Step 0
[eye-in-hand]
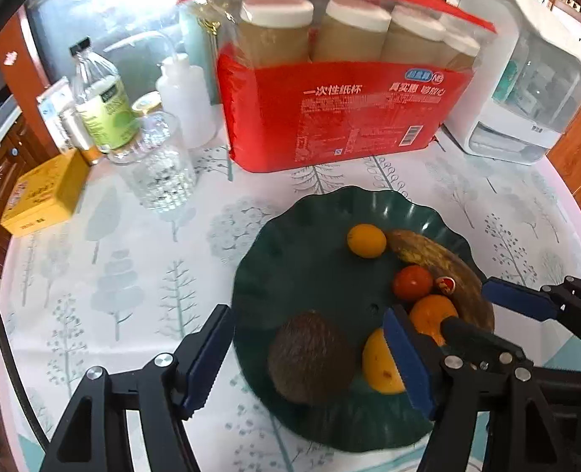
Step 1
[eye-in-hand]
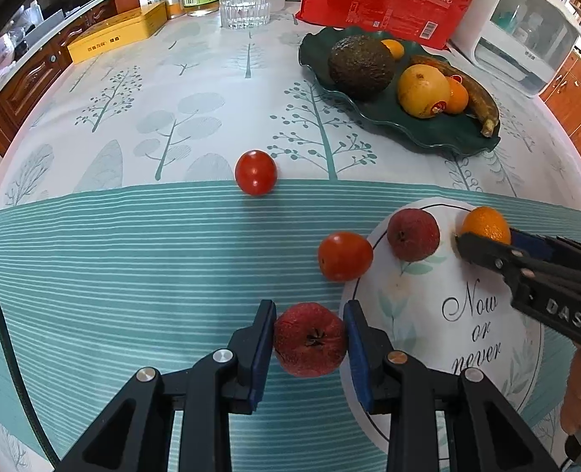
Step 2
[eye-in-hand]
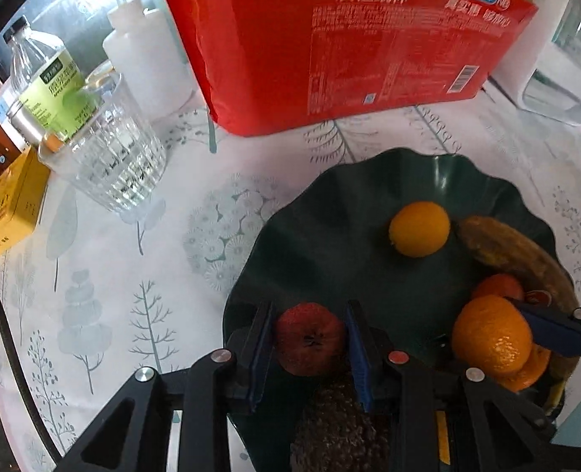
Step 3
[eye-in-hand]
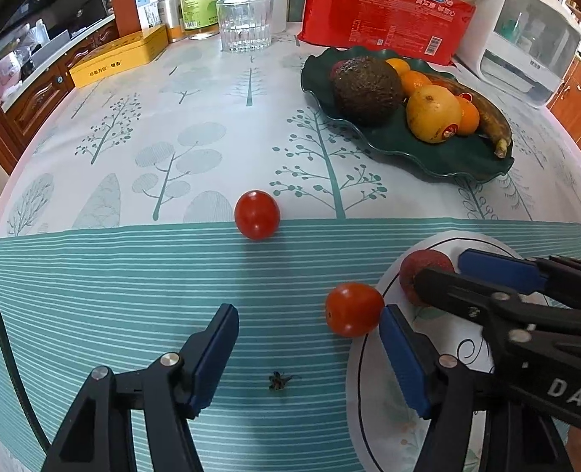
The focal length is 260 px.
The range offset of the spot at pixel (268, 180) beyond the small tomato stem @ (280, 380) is 2.4 inches.
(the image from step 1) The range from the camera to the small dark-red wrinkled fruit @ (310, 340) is 3.8 inches.
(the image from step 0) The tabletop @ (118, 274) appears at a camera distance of 9.2 inches.
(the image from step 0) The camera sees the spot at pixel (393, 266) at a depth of 9.1 inches.
